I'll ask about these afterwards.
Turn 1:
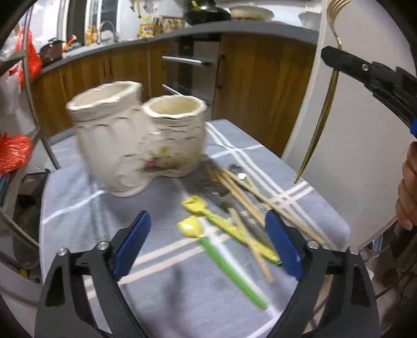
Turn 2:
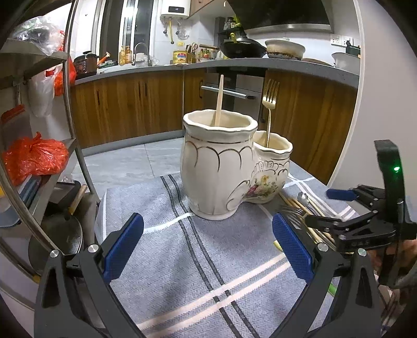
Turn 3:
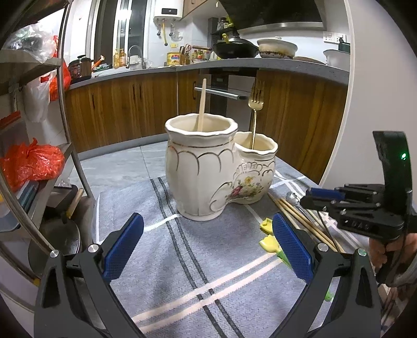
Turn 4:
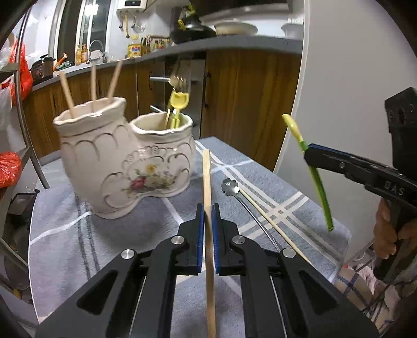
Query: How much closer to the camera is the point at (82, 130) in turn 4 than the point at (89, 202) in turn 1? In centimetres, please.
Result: 6.7 centimeters
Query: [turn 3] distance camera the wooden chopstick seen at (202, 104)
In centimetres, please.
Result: 20.7 centimeters
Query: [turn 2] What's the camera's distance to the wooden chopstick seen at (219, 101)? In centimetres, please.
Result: 20.0 centimeters
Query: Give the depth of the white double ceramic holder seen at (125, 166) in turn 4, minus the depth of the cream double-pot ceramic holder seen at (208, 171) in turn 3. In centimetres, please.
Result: -2.2 centimeters
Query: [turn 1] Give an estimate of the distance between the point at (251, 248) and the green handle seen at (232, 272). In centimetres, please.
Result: 3.4 centimeters
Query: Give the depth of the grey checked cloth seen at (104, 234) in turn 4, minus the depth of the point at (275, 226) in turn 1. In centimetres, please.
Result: 6.0 centimeters
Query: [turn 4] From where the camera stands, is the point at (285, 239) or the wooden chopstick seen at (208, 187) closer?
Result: the wooden chopstick seen at (208, 187)
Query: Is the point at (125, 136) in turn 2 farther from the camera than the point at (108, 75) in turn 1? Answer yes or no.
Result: yes
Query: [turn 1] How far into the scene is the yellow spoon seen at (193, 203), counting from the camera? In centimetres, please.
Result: 18.9 centimeters
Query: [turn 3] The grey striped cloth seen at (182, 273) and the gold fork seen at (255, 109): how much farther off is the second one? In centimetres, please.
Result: 10.8 centimeters
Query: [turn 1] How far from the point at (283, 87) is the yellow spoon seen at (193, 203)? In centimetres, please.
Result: 39.3 centimeters
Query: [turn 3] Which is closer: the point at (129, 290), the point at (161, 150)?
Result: the point at (129, 290)
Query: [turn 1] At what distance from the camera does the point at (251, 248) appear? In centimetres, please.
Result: 15.1 centimeters
